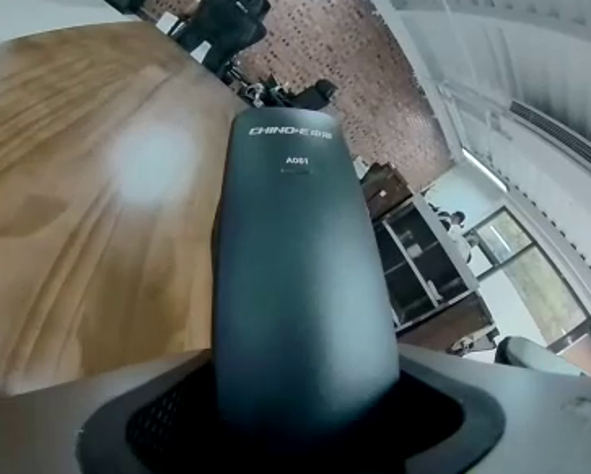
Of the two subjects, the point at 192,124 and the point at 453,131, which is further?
the point at 453,131

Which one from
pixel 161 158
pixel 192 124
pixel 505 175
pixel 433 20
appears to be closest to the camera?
pixel 161 158

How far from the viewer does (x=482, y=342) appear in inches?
90.90

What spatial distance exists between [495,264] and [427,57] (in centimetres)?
331.6

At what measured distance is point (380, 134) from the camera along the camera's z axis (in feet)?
11.556

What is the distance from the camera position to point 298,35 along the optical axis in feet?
7.934

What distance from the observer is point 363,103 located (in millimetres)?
3149

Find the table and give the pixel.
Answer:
[5,220]

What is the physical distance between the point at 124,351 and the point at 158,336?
3.2 centimetres

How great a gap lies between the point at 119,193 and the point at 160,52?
0.494 meters

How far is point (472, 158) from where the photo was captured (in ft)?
10.770

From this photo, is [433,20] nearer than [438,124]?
Yes

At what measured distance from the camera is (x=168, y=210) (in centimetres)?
26.3

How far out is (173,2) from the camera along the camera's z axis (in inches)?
74.76

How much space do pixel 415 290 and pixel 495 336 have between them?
1.579 metres

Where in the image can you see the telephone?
(300, 269)

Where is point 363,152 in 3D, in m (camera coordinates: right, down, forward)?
(1.106, -1.342, 3.715)

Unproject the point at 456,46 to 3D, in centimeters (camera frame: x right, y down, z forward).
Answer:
(190.0, -214.0, 206.1)

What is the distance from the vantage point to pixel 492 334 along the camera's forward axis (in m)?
2.274
